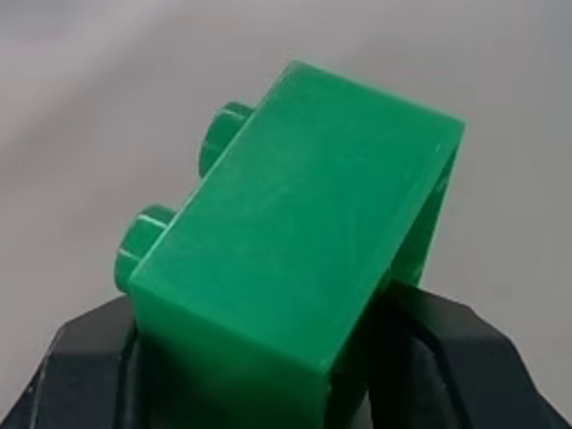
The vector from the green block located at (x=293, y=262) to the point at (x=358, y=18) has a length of 2.9 in.
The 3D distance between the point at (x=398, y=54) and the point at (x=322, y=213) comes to 2.4 in.
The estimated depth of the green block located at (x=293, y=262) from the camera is 3.2 in.
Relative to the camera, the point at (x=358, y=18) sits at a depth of 5.7 in.
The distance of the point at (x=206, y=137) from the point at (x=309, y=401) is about 1.2 in.
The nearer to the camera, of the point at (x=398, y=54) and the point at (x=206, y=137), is the point at (x=206, y=137).
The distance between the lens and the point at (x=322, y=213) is 3.4 in.
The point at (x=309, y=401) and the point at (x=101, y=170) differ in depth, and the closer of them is the point at (x=309, y=401).
